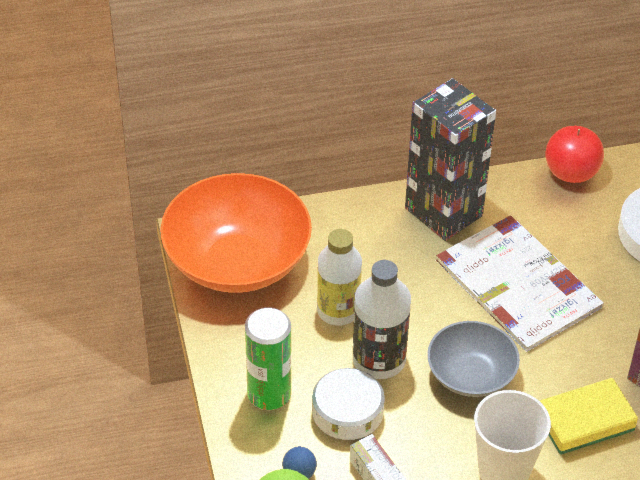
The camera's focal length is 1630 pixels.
The sponge seen at (588, 416) lies at roughly 1.90 m from the camera.
The true width of the bottle seen at (338, 278) is 0.05 m.
The depth of the bottle seen at (338, 278) is 1.95 m.
Side to side, the width of the can seen at (348, 404) is about 0.08 m.
